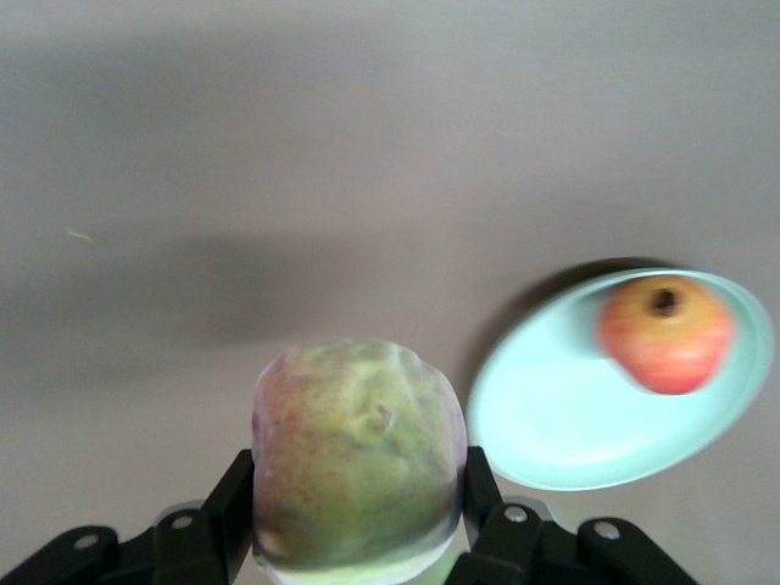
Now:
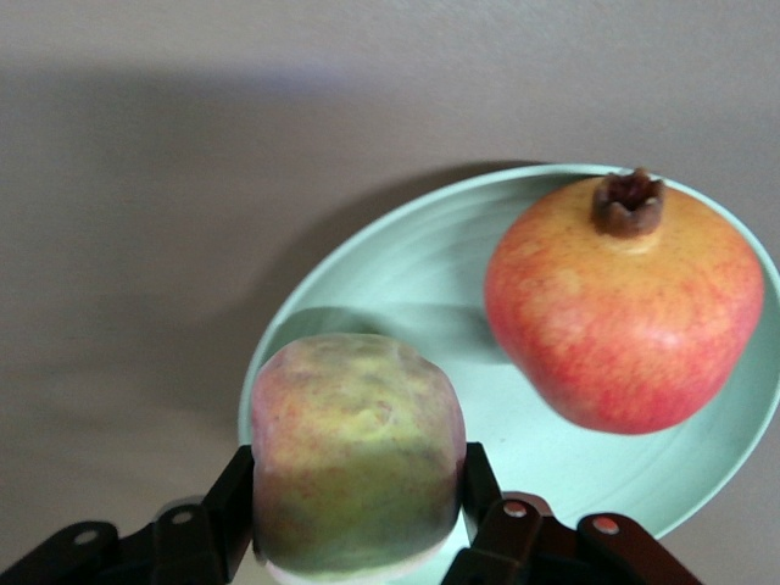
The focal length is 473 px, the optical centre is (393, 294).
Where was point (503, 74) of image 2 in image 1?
[603, 226]
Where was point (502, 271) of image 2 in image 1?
[617, 329]
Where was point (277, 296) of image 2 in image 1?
[488, 340]
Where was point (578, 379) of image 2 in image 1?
[657, 375]
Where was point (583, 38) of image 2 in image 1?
[643, 203]
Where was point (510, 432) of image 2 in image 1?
[614, 392]
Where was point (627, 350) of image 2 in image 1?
[678, 363]
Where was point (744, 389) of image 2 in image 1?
[751, 354]
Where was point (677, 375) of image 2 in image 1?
[701, 370]
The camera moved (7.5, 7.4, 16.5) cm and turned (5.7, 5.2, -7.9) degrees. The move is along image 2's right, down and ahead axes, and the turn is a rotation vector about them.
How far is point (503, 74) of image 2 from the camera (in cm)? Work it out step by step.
Same point in image 1: (603, 226)
Lens distortion: small
Corrected for the turn = (603, 226) rotated by (-5.7, -5.2, 7.9) degrees = (556, 300)
Disparity in y = 300 - 74 = 226 px
Pixels from centre = 300 - 294 = 6 px
Depth = (focal length * move down - pixels from centre * move ahead) / disparity = (473 * 7.4 - 6 * 16.5) / 226 = (3500.2 - 99) / 226 = 3401.2 / 226 = 15.0 cm
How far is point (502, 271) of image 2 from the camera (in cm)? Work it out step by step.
Same point in image 1: (617, 329)
Lens distortion: small
Corrected for the turn = (617, 329) rotated by (-5.7, -5.2, 7.9) degrees = (560, 402)
Disparity in y = 402 - 271 = 131 px
Pixels from centre = 402 - 294 = 108 px
Depth = (focal length * move down - pixels from centre * move ahead) / disparity = (473 * 7.4 - 108 * 16.5) / 131 = (3500.2 - 1782) / 131 = 1718.2 / 131 = 13.1 cm
